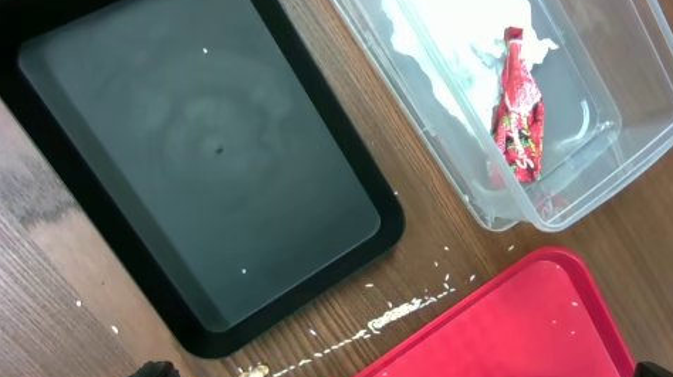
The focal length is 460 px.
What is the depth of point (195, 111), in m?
0.35
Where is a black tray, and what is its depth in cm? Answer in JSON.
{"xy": [195, 136], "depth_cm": 35.3}
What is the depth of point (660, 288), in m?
0.49
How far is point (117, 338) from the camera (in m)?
0.34
